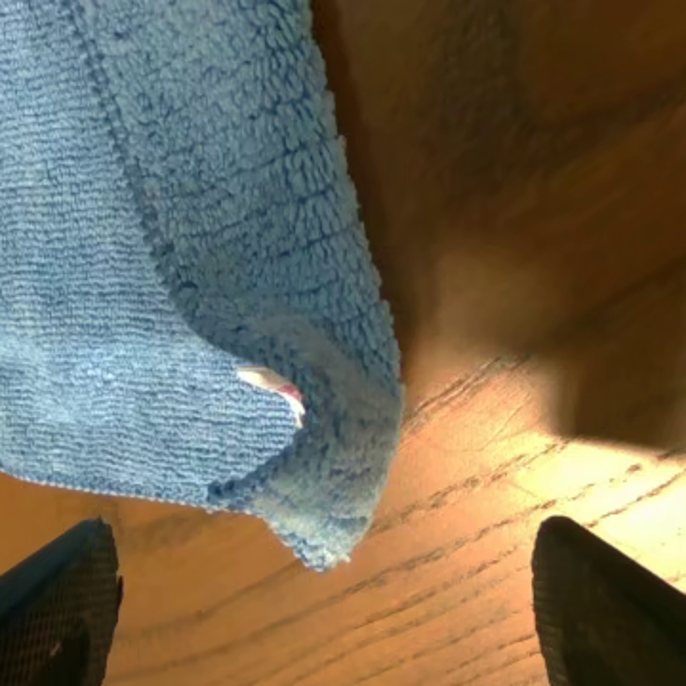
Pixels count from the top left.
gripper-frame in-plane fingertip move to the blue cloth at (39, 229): 6 cm left / 4 cm up
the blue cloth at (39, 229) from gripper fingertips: 9 cm
